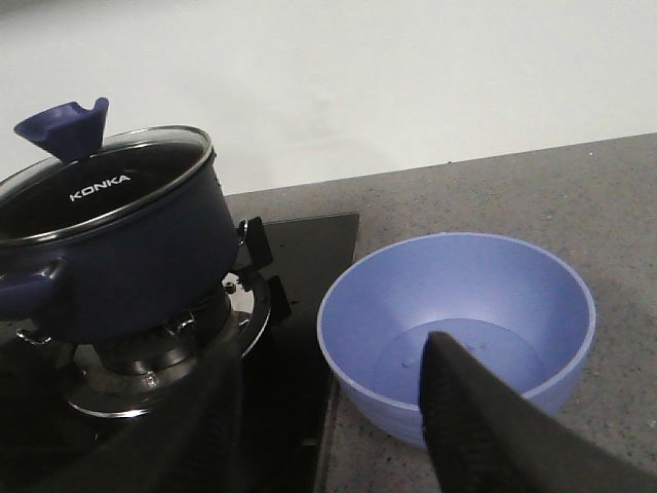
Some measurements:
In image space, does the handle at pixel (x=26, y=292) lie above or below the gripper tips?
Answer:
The handle at pixel (x=26, y=292) appears above the gripper tips in the shot.
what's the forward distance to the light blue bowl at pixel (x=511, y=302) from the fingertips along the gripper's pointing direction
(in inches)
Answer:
Around 7.9 in to go.
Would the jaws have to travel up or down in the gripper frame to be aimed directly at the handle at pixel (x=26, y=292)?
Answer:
For pointing at the handle at pixel (x=26, y=292), the required vertical shift in gripper coordinates is down.
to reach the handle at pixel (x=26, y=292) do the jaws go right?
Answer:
nope
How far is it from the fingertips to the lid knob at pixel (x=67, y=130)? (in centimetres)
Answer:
Looks like 30.6 cm.
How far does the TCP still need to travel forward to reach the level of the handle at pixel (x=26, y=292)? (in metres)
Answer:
0.145 m along the approach axis.
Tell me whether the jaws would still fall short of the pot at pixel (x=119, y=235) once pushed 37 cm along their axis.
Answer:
nope
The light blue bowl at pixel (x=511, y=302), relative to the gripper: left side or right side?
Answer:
Hmm, right.
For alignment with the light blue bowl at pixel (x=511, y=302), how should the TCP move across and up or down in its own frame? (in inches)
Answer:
You'd move 4.8 in to the right and 3.5 in down.
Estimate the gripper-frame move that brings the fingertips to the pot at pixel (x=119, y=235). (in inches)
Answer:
The hand-frame displacement from the fingertips to the pot at pixel (x=119, y=235) is 4.9 in to the left, 1.4 in down and 7.3 in forward.
